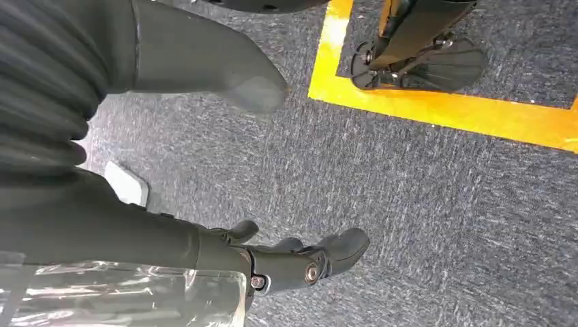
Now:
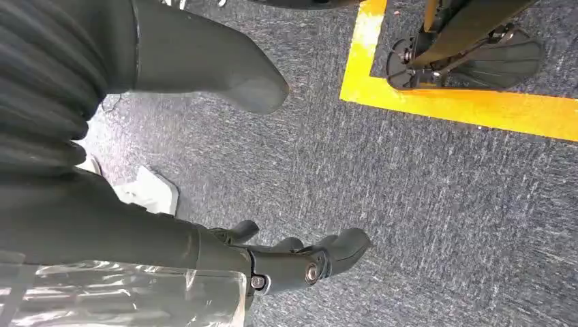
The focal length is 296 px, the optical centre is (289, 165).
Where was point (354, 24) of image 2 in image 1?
[321, 26]
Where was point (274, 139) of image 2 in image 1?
[245, 136]
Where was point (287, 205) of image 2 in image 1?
[258, 199]
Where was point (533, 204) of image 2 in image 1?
[477, 195]
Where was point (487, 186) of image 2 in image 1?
[438, 179]
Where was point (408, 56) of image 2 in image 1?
[369, 57]
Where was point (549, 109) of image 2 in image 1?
[490, 110]
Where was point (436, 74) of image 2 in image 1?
[394, 76]
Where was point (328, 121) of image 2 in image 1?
[297, 118]
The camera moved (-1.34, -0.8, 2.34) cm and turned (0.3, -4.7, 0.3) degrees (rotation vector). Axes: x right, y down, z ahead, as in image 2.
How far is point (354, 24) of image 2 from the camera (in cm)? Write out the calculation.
In image 1: (321, 26)
Lens distortion: small
With the camera's turn undone = (321, 26) rotated by (-0.3, 4.7, -0.3) degrees = (345, 26)
Parallax in x = 345 − 354 = -9 px, too small to triangulate
Depth ≈ 62.4 cm
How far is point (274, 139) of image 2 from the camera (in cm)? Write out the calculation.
In image 1: (245, 136)
Lens distortion: small
With the camera's turn undone = (245, 136) rotated by (-0.3, 4.7, -0.3) degrees = (269, 138)
Parallax in x = 269 − 274 = -5 px, too small to triangulate
Depth ≈ 77.2 cm
